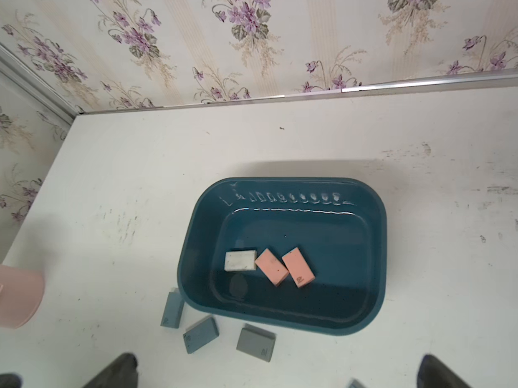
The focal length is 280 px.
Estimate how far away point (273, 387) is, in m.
0.330
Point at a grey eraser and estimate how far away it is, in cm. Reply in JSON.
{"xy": [203, 333], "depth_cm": 37.0}
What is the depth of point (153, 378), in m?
0.376
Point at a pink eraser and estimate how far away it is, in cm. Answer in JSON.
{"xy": [298, 267], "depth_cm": 36.2}
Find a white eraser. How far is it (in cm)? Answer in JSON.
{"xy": [239, 260], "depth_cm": 39.1}
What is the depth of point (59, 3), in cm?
46.4
